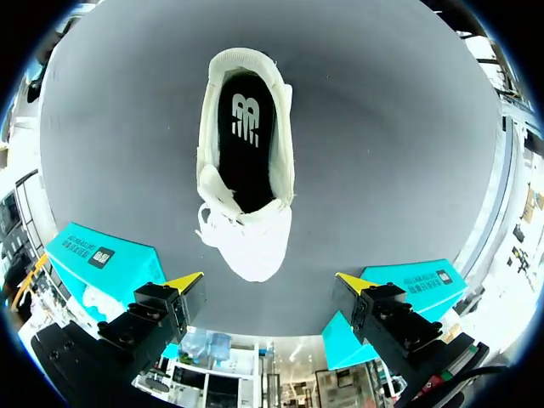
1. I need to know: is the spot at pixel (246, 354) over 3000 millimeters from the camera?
No
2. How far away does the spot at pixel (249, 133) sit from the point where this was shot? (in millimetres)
Maybe 179 millimeters.
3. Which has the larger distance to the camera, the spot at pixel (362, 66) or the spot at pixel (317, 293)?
The spot at pixel (317, 293) is the farther one.
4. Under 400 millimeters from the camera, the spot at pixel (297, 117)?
Yes
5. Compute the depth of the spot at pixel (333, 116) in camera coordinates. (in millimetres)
202 millimeters from the camera.
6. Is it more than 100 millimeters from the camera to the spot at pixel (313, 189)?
Yes
